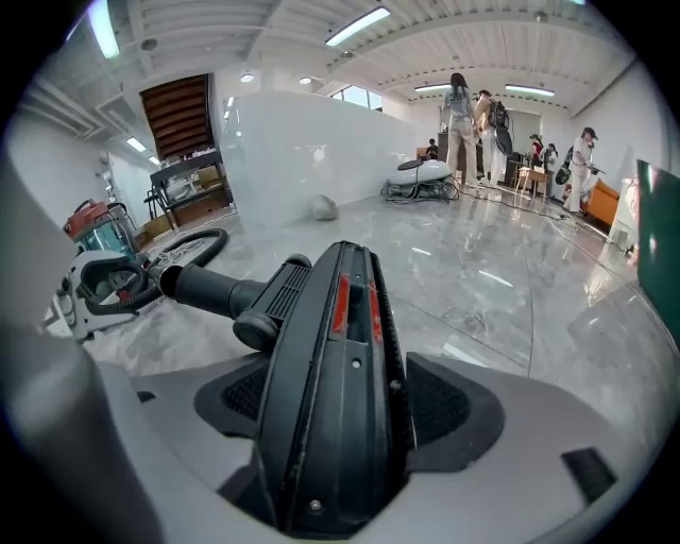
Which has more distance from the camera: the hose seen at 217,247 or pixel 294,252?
the hose seen at 217,247
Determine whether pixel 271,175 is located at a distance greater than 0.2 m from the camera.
yes
